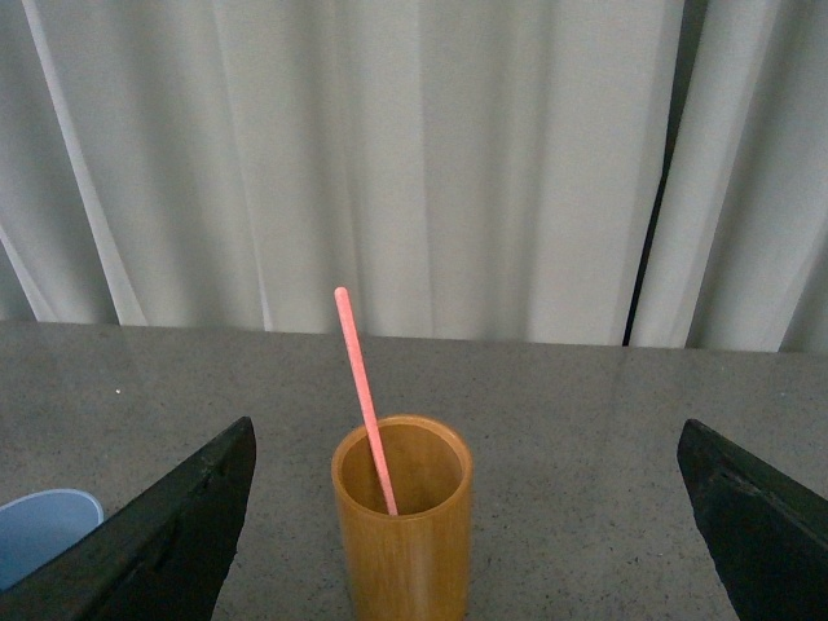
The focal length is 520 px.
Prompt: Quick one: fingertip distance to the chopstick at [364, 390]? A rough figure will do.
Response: About 209mm.

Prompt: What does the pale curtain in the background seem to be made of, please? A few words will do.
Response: Light grey fabric

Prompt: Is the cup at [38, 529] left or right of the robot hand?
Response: Left.

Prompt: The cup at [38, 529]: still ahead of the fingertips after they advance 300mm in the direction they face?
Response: Nope.

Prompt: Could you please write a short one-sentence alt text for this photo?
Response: A pink stick leans in a brown cup on a dark grey surface, between two black gripper fingers.

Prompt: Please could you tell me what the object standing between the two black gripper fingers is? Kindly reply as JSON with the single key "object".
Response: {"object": "brown cup"}

